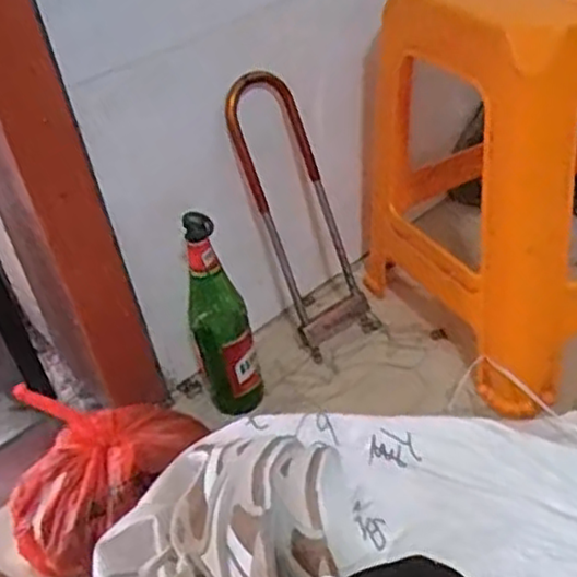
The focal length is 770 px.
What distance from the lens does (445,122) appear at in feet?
3.650

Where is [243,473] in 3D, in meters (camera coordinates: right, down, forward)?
(-0.036, 0.149, 0.629)

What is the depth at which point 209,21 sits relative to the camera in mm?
1015

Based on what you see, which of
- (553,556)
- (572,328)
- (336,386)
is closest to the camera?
(553,556)

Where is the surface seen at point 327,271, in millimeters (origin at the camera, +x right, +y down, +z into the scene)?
(59, -26, 1170)

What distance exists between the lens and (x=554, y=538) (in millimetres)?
709

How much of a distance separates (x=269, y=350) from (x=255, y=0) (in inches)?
19.73

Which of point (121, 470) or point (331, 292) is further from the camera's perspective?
point (331, 292)

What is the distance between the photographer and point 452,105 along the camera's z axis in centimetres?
110.3

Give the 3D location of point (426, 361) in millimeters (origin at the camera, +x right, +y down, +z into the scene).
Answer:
(191, 101, 1058)

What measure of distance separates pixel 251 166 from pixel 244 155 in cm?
1.7

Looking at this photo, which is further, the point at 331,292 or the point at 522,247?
the point at 331,292

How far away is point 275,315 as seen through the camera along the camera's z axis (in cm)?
111.8

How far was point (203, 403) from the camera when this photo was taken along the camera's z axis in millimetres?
1029

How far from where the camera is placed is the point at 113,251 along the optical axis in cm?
107.5

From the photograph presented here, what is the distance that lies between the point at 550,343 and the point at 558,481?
0.679 ft

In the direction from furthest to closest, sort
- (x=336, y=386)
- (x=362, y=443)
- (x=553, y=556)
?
(x=336, y=386) → (x=362, y=443) → (x=553, y=556)

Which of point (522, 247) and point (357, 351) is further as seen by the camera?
point (357, 351)

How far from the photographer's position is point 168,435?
905 millimetres

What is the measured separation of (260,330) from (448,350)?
27.0 centimetres

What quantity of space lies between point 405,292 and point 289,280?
0.189 m

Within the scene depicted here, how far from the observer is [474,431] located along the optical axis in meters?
0.775

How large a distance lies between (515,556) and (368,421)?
19.6 cm
